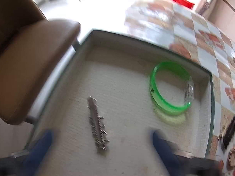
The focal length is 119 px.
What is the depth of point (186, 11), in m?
0.238
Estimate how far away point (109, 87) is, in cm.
15.8
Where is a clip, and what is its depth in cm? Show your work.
Pixel: (98, 125)
Endpoints: (90, 96), (103, 149)
Apparent size = sqrt((103 - 90)^2 + (149 - 96)^2) = 55 px
True size: about 6.7 cm
Depth = focal length * true size / apparent size = 119 * 6.7 / 55 = 14.5 cm
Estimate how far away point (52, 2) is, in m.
1.367
